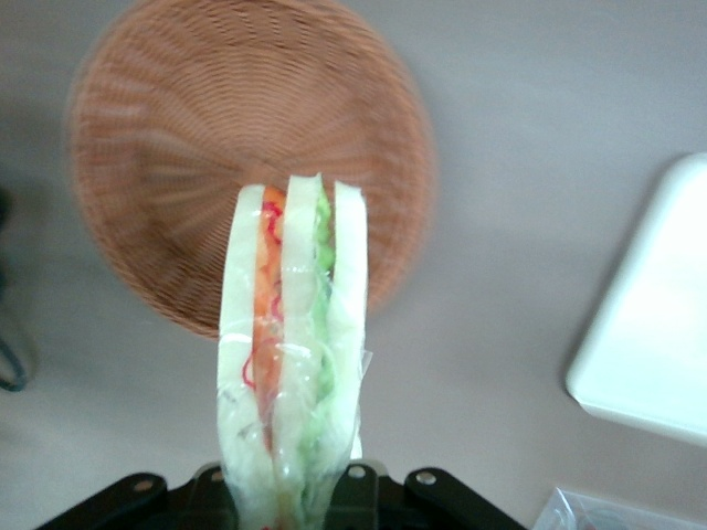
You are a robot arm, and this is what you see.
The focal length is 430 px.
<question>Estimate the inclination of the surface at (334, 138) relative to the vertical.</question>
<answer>88 deg.</answer>
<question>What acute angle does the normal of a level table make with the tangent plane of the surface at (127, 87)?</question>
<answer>35 deg.</answer>
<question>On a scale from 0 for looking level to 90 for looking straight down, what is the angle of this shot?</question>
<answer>72 deg.</answer>
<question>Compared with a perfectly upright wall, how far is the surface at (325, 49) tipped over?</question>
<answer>33 deg.</answer>
